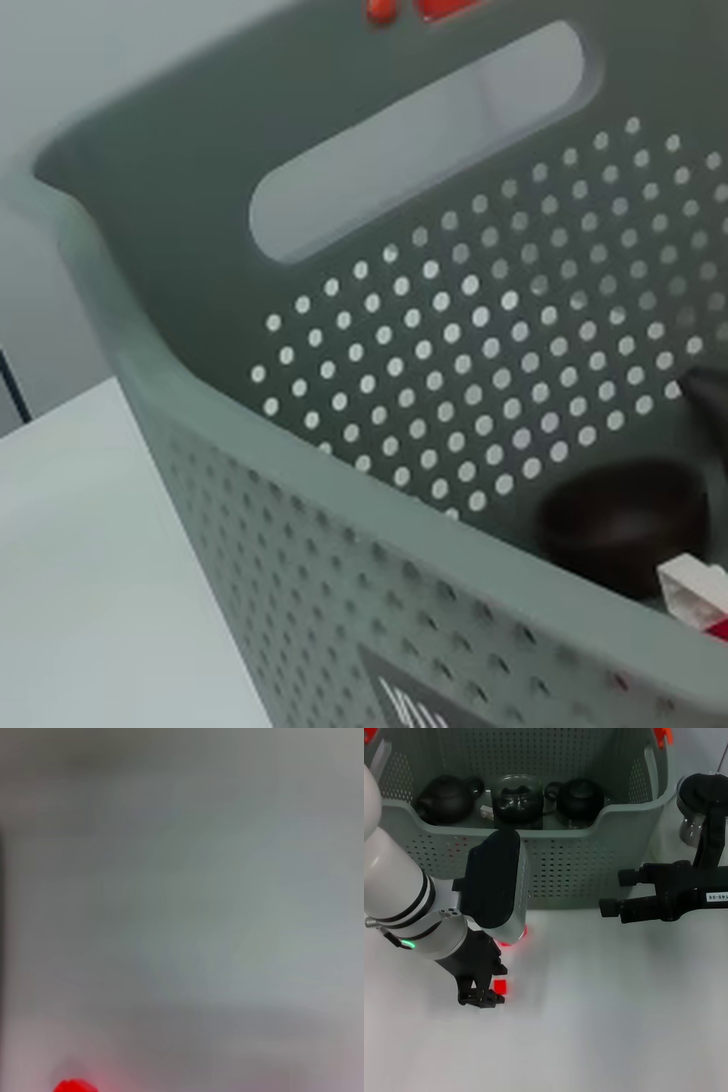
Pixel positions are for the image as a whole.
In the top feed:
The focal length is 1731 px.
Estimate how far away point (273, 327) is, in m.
0.470
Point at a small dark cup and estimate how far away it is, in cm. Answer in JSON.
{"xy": [620, 526], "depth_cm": 50.5}
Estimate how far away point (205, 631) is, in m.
0.577
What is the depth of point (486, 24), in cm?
47.5
